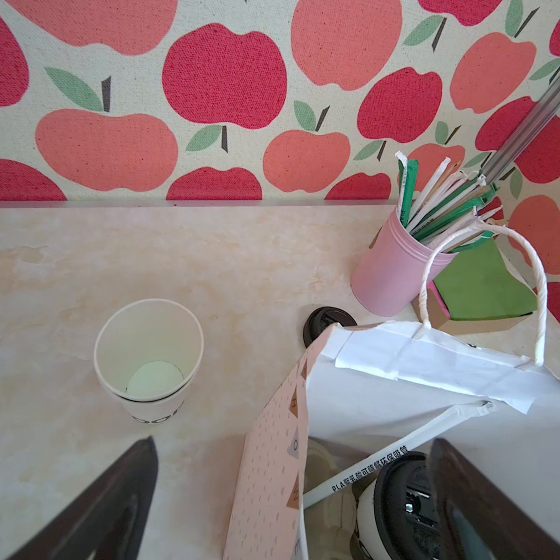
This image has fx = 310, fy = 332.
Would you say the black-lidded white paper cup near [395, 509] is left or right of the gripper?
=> right
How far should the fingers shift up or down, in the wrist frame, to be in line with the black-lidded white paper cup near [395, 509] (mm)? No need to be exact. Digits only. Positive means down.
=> 180
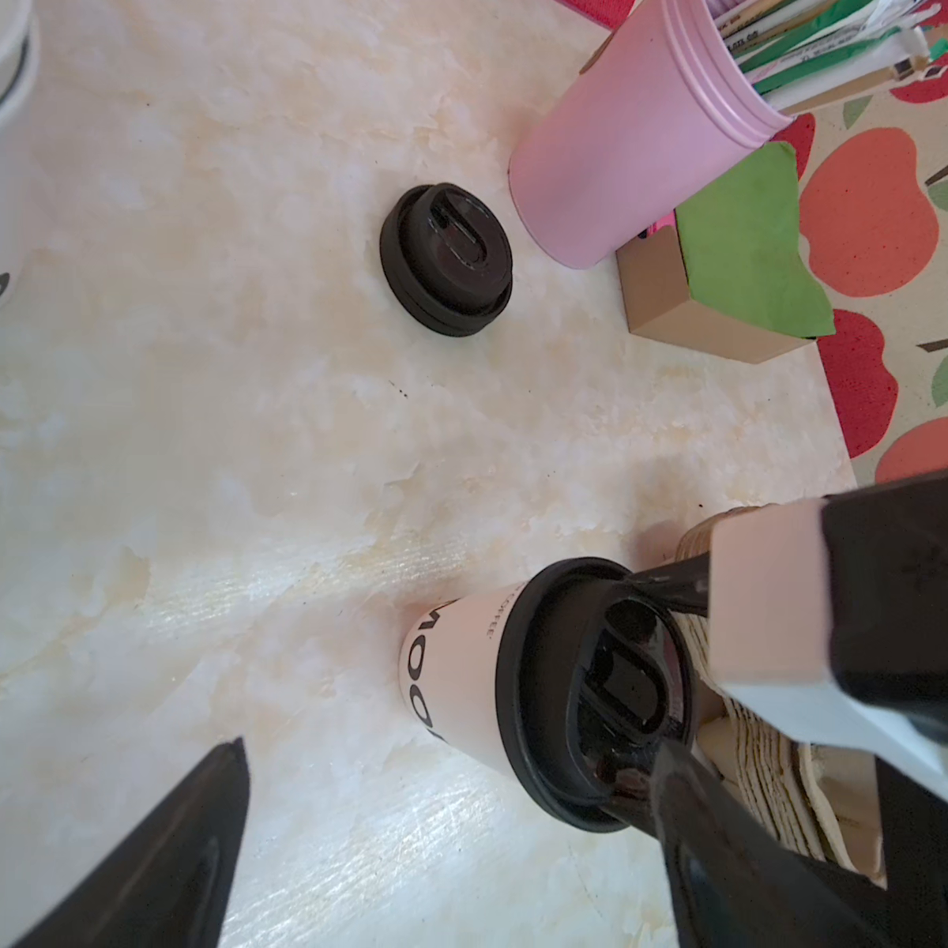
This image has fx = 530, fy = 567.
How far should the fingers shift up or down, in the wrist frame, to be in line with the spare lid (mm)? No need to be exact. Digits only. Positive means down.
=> -48
